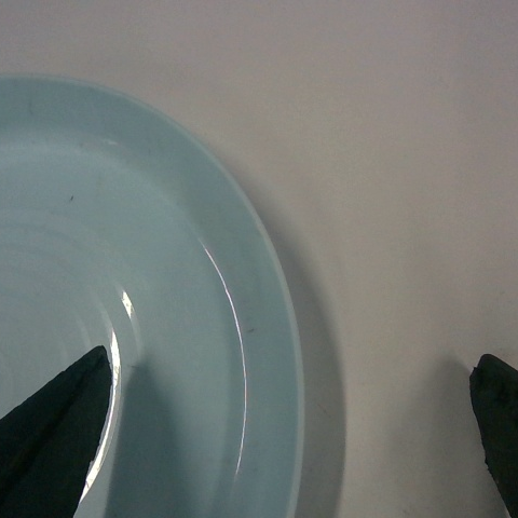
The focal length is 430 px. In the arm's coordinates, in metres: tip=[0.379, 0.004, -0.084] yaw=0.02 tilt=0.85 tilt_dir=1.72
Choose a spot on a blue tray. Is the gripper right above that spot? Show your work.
Blue tray: at (60, 281)
Where the gripper would land: (287, 366)
Error right in the image: about -0.063 m
Error up in the image: about 0.023 m
Image right, in the arm's axes = (cos(yaw), sin(yaw)) = (cos(0.02), sin(0.02)) = (1.000, 0.020)
Image up, in the arm's axes = (-sin(yaw), cos(yaw)) = (-0.020, 1.000)
Move = error right * image right + error up * image up = -0.063 * (1.000, 0.020) + 0.023 * (-0.020, 1.000) = (-0.063, 0.022) m
Target = tip + move = (0.379, 0.004) + (-0.063, 0.022) = (0.316, 0.026) m
Distance to move = sqrt((-0.063)^2 + 0.022^2) = 0.067 m
Lined up (within 0.02 m)? 0.067 >= 0.02, so no
